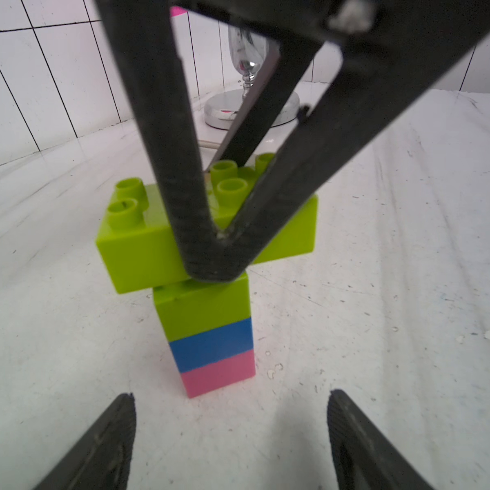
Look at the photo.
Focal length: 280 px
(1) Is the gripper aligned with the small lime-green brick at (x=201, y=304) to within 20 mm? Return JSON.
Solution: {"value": false}
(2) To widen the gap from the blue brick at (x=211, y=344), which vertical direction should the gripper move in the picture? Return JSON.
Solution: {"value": "down"}
